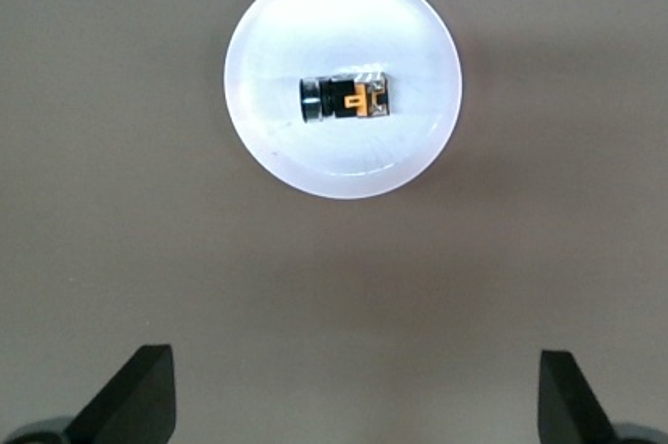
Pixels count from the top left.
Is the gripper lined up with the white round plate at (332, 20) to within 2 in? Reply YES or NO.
NO

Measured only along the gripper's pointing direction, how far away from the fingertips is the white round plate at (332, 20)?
33.8 cm

